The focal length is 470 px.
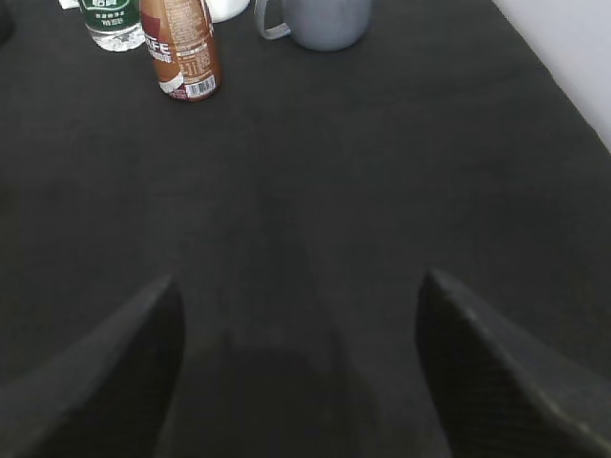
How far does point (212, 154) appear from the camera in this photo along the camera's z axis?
1.103 ft

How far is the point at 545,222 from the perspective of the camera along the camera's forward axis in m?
0.293

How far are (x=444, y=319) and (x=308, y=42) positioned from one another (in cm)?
35.3

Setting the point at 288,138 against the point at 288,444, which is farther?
the point at 288,138

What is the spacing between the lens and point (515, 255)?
11.03 inches

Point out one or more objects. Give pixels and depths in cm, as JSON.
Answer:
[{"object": "grey mug", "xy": [319, 18], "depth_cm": 39.0}]

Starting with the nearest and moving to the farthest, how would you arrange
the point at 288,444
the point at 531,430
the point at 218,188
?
1. the point at 531,430
2. the point at 288,444
3. the point at 218,188

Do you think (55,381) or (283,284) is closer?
(55,381)

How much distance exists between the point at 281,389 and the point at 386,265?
9.3cm

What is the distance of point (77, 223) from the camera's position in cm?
30.0

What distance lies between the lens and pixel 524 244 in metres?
0.284

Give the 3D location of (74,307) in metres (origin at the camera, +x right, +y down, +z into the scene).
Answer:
(-0.130, 0.054, 0.265)

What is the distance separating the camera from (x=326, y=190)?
0.314 meters

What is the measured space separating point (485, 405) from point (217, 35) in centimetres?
41.3

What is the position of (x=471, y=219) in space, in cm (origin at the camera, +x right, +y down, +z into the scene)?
(10.3, 0.5, 29.7)

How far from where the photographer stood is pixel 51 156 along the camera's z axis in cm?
33.7

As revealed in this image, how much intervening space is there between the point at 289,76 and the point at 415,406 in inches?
10.65

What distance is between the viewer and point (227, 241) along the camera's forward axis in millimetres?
290
